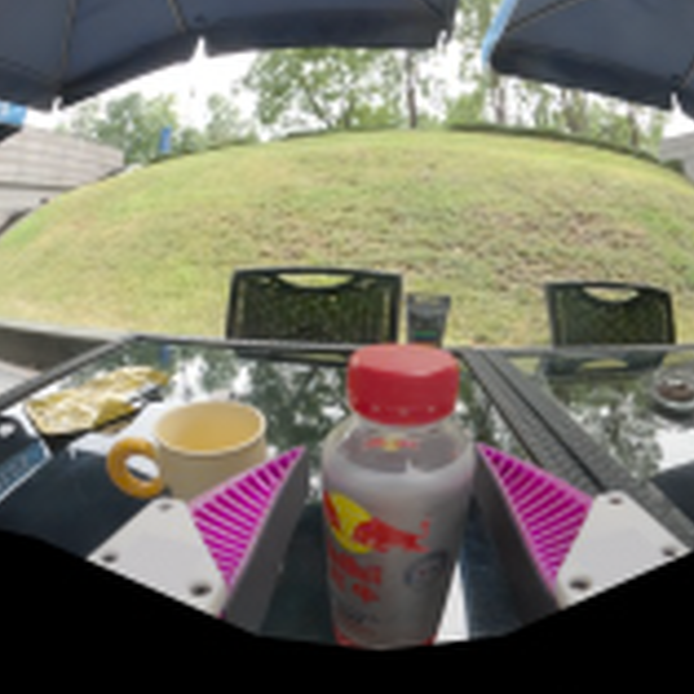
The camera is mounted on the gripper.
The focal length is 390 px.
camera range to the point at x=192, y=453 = 25 centimeters.
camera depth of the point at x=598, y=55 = 121 centimeters.
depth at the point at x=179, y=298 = 329 centimeters.
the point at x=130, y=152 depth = 431 centimeters.
